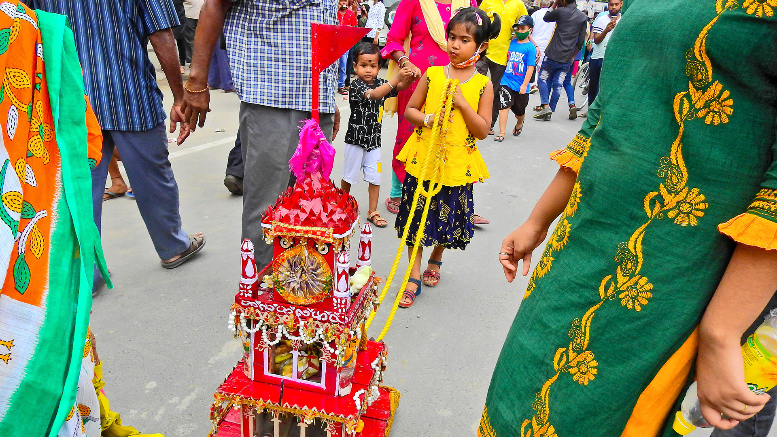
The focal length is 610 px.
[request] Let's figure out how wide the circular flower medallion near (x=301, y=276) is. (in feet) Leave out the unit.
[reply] 0.5
